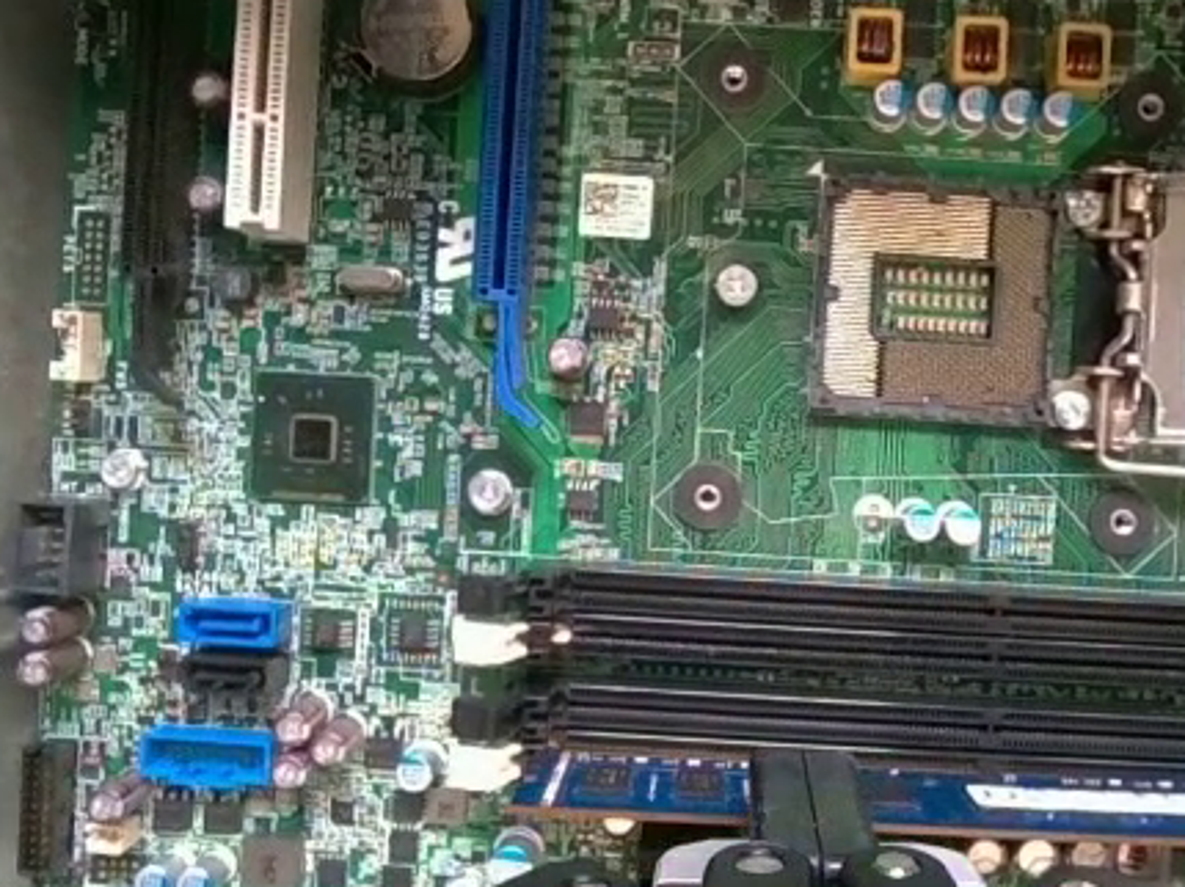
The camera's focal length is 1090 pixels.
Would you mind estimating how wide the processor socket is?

approximately 4.1 centimetres

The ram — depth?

approximately 17.8 centimetres

